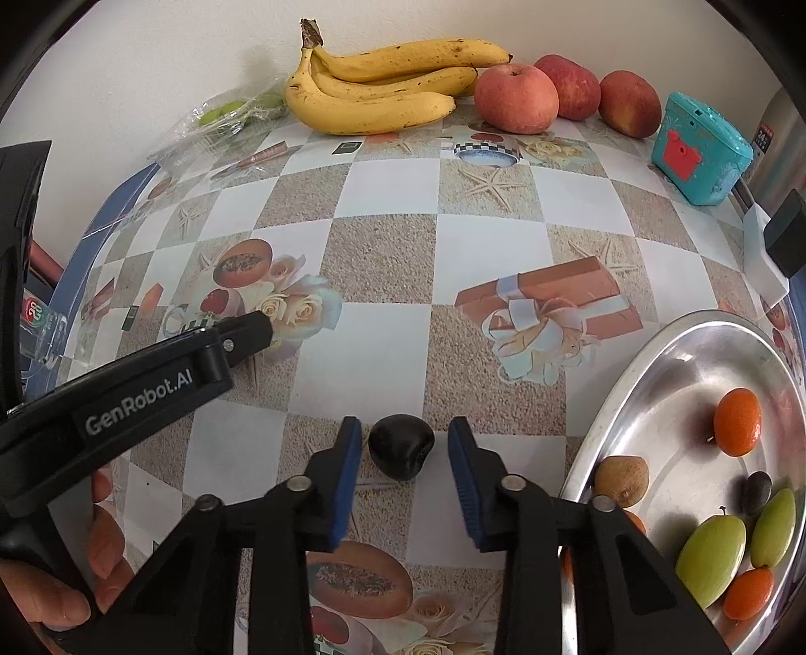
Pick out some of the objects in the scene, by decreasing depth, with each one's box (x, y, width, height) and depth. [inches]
1. clear plastic bag: [149, 77, 139, 98]; 8.4 in
2. yellow banana: [285, 47, 170, 88]; 8.2 in
3. brown round fruit: [213, 239, 60, 49]; 7.3 in
4. black round fruit: [368, 414, 67, 67]; 4.4 in
5. brown round fruit: [307, 541, 106, 78]; 4.2 in
6. brown round fruit: [594, 455, 55, 53]; 3.5 in

